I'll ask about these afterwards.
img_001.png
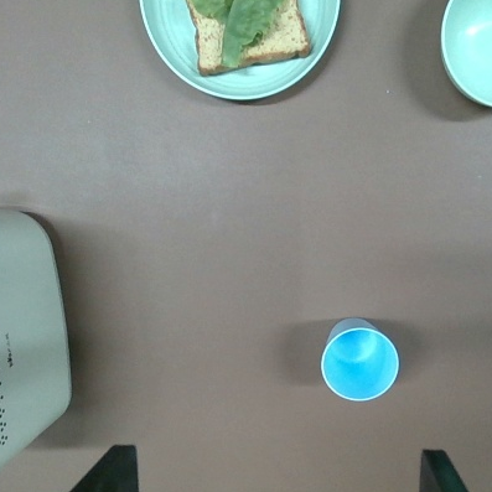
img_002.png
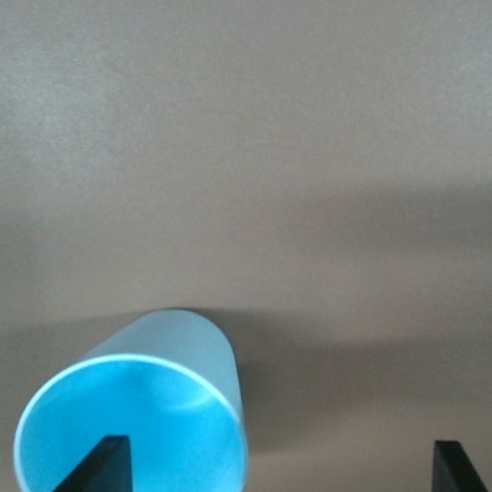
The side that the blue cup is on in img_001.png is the right.
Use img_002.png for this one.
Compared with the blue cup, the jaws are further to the right in the image.
